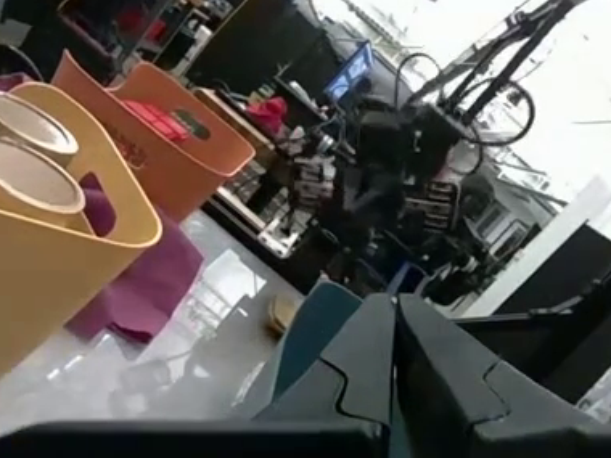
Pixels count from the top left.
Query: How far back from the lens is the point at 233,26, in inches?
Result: The depth is 188.4 in.
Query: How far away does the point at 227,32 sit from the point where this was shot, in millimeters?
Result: 4810 mm, roughly.
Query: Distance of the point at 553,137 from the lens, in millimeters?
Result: About 4906 mm from the camera.
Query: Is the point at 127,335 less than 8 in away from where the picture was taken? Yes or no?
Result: No
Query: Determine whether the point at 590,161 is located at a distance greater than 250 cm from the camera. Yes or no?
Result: Yes
